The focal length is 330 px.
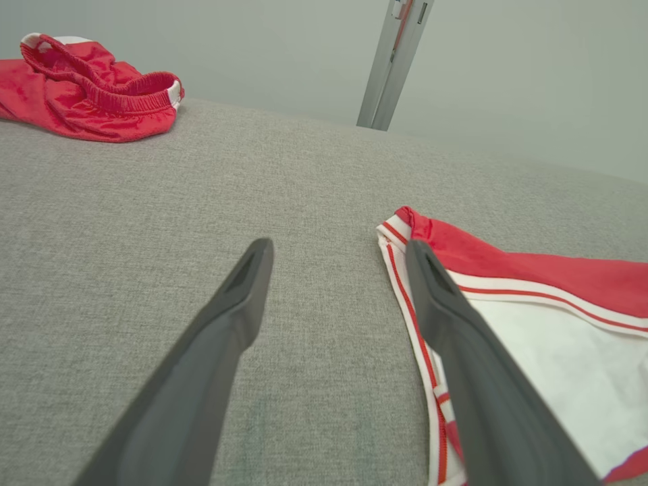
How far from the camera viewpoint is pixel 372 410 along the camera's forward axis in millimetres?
166

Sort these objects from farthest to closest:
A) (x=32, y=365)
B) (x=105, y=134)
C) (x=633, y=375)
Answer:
(x=105, y=134) → (x=633, y=375) → (x=32, y=365)

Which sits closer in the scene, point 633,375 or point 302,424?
point 302,424

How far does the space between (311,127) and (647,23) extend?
76.0cm

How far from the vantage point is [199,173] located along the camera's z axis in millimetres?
264

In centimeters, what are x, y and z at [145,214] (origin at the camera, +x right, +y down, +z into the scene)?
(-12.0, -1.9, 22.1)

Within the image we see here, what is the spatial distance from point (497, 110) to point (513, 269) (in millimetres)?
630

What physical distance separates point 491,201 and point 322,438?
0.275m

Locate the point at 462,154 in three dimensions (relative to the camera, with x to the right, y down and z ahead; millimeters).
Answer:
(177, -113, 415)

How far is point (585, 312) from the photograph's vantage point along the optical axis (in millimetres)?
212

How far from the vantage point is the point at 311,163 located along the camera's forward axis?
309 mm

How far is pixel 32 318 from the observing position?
6.31 inches

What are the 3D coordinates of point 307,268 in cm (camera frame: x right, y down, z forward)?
(-1.1, 1.6, 21.5)

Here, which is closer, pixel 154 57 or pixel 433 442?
pixel 433 442

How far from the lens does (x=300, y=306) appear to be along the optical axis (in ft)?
0.641

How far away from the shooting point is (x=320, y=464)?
14.7cm

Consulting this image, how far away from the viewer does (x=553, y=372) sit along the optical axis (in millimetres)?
186

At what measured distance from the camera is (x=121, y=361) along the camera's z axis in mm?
156

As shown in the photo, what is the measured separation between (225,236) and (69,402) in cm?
11.7

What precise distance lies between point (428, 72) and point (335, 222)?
56.0cm

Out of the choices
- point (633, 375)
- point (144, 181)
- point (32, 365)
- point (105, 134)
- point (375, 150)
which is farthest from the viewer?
point (375, 150)

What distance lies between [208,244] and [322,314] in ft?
0.283

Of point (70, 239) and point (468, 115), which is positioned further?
point (468, 115)
